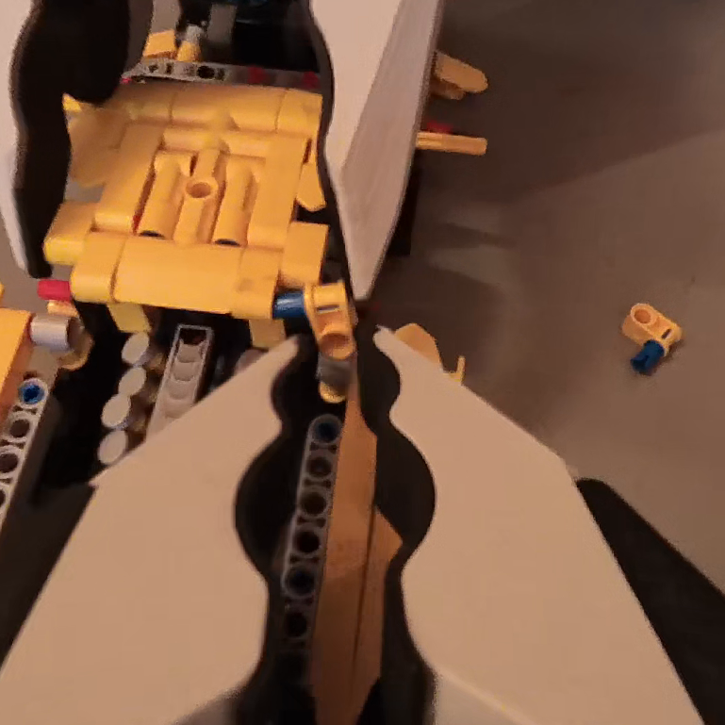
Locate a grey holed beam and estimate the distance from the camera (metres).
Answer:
(309, 492), 0.149 metres

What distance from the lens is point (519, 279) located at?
232mm

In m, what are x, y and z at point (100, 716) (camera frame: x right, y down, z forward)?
(-0.023, 0.032, 0.065)

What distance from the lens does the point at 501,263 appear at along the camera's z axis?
0.235 meters

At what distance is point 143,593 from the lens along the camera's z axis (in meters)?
0.078

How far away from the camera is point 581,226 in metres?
0.243

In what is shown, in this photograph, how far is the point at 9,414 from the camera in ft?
0.528

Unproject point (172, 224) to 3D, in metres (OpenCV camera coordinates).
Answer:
(-0.039, -0.027, 0.156)

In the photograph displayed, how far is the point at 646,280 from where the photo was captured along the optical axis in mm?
233

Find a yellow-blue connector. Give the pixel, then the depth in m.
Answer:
(651, 331), 0.215 m

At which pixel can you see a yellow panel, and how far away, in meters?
(353, 541), 0.143 meters

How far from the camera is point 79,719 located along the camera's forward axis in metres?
0.065

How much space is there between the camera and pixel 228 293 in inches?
5.87
